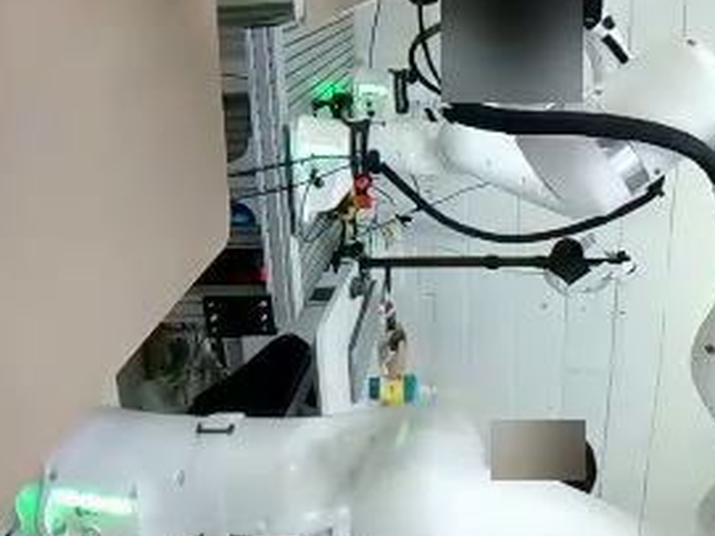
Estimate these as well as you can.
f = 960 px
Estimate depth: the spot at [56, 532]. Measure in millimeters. 797
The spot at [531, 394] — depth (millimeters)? 3712
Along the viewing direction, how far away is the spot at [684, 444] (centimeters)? 367.6
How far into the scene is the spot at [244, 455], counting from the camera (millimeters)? 806
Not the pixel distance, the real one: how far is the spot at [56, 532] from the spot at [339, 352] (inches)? 57.9
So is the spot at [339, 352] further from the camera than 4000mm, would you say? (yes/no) No.
